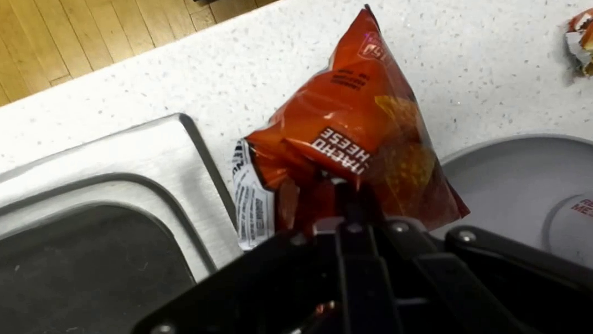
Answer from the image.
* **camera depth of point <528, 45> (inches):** 11.4
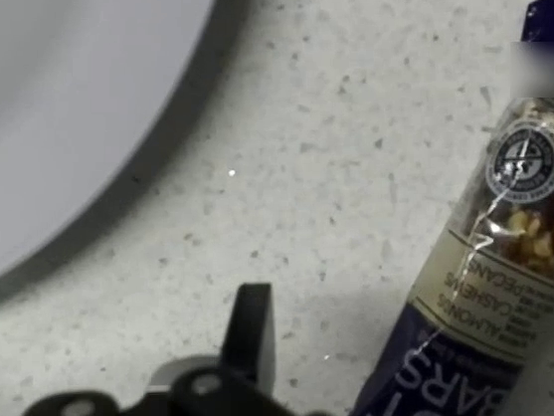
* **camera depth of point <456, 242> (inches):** 7.1
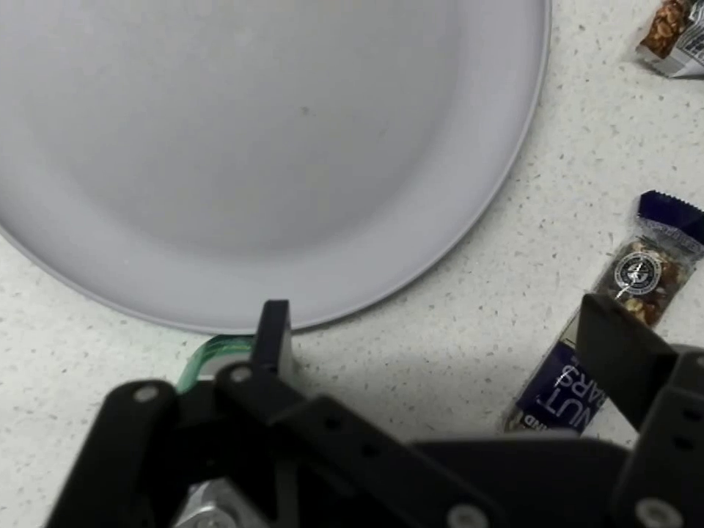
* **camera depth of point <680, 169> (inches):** 10.7
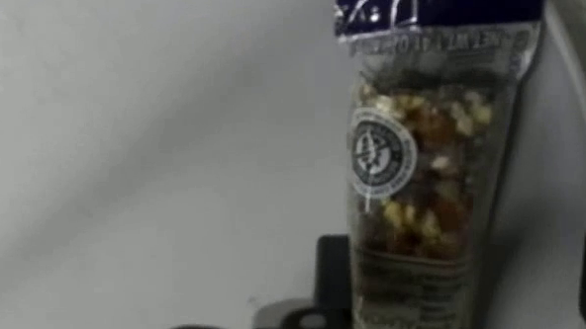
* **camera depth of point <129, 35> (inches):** 7.1
